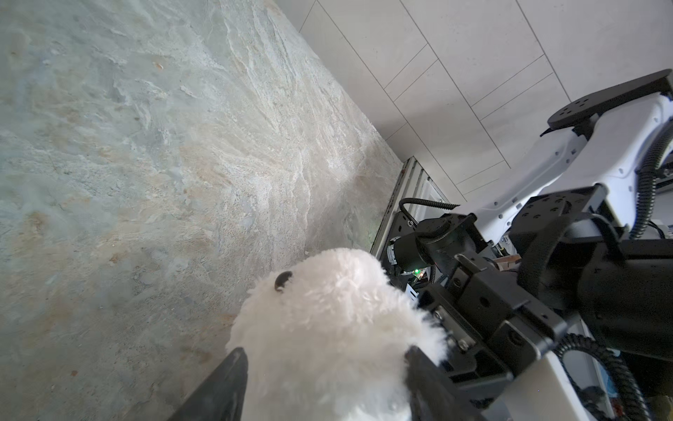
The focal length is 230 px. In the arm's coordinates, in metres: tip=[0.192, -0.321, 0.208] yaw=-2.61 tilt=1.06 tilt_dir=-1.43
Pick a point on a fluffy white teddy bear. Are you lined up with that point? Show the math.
Fluffy white teddy bear: pixel (326, 329)
Spot straight below the gripper: (315, 359)
Offset right in the image ≈ 0.005 m
Offset up in the image ≈ 0.011 m
Image right, in the arm's axes = (cos(yaw), sin(yaw)) = (cos(-2.61), sin(-2.61)) = (-0.862, -0.507)
Image up, in the arm's axes = (-sin(yaw), cos(yaw)) = (0.507, -0.862)
Move = offset right × image right + offset up × image up = 0.005 × (-0.862, -0.507) + 0.011 × (0.507, -0.862) = (0.001, -0.012) m
New position = tip + move = (0.192, -0.321) + (0.001, -0.012) = (0.193, -0.333) m
Distance to move = √(0.001² + (-0.012)²) = 0.012 m
Lined up (within 0.02 m)? 0.012 < 0.02, so yes
